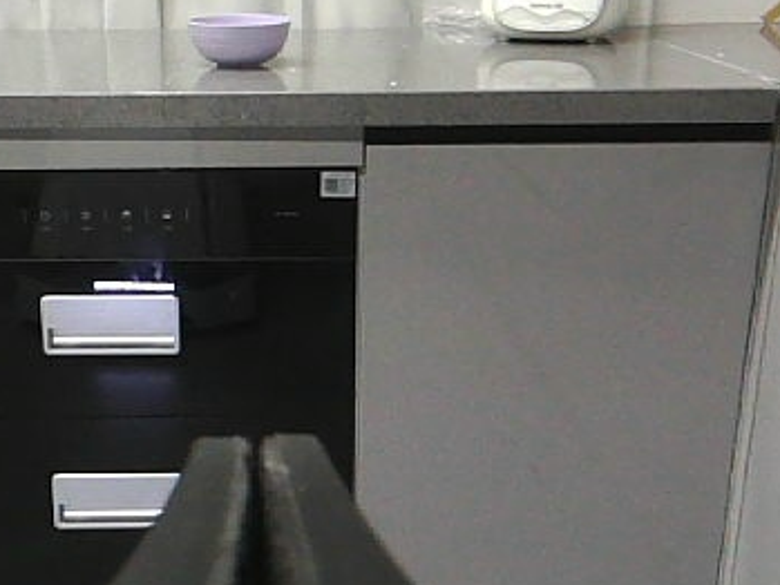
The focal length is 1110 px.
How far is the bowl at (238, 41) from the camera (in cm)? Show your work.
Real size ≈ 11.3 cm
Edges: (193, 41), (284, 41)
Apparent size = 284 - 193 = 91 px
Distance from the camera = focal length · real size / apparent size = 1110 · 11.3 / 91 = 137.8 cm
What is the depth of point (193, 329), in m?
1.33
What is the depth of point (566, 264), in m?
1.29
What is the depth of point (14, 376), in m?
1.34
